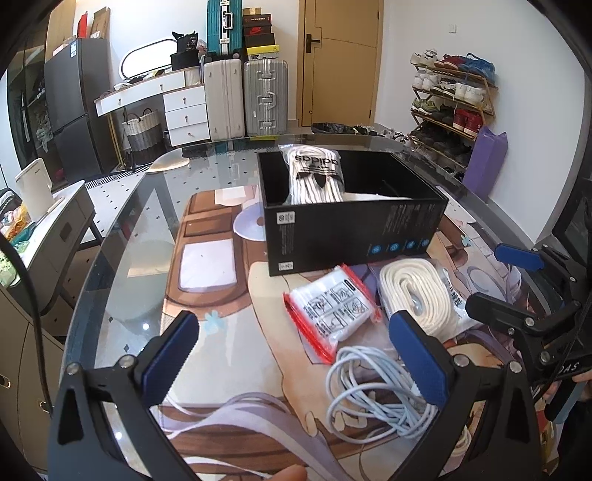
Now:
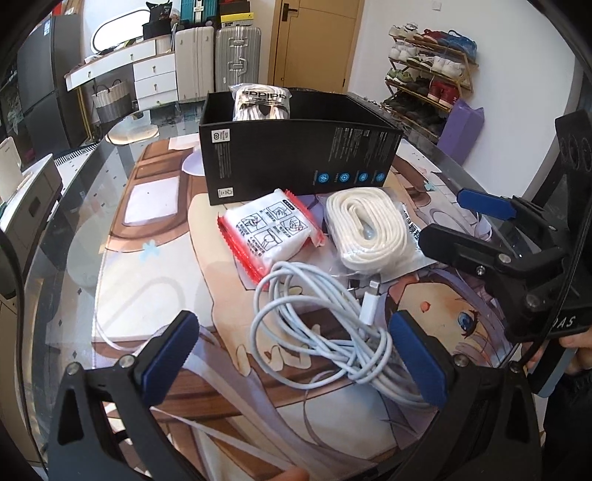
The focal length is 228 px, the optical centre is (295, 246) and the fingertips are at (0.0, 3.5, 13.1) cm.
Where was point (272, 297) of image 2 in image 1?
[340, 375]
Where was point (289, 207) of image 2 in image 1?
[350, 288]
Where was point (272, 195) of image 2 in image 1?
[334, 275]
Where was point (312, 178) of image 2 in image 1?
[366, 251]
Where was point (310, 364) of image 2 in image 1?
[366, 424]
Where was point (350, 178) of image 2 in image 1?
[399, 247]
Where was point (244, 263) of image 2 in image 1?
[311, 342]
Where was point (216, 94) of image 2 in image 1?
[266, 154]
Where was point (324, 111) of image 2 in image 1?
[373, 173]
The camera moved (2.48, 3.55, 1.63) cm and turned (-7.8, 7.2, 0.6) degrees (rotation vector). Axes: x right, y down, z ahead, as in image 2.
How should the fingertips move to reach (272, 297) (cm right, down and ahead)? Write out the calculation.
In image 1: (340, 375)
Lens distortion: too large to triangulate
Estimated depth ≈ 12.3 cm
Right of the camera = (x − centre x) × depth / focal length = (272 − 295) × 12.3 / 228 = -1.2 cm
Down from the camera = (y − centre y) × depth / focal length = (297 − 246) × 12.3 / 228 = 2.8 cm
From the fingertips = (right, down, depth) − fingertips = (-1.2, 2.8, 12.3) − (0.0, 3.5, 13.1) = (-1.2, -0.7, -0.8) cm
Between the fingers? yes
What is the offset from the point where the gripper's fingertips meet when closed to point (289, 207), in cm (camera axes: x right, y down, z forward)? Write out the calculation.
In image 1: (350, 288)
Lens distortion: small
With the camera's turn undone = (350, 288) rotated by (7.8, -7.2, -0.6) degrees = (320, 255)
Shift in y = 255 − 207 = 48 px
Pixels from centre = 255 − 246 = 9 px
Depth = (focal length × move down − pixels from centre × move ahead) / shift = (228 × 3.55 − 9 × 1.63) / 48 = (809.4 − 14.67) / 48 = 794.73 / 48 = 16.6 cm
Right of the camera = (x − centre x) × depth / focal length = (289 − 295) × 16.6 / 228 = -0.4 cm
Down from the camera = (y − centre y) × depth / focal length = (207 − 246) × 16.6 / 228 = -2.8 cm
From the fingertips = (right, down, depth) − fingertips = (-0.4, -2.8, 16.6) − (0.0, 3.5, 13.1) = (-0.4, -6.3, 3.5) cm
Between the fingers? no
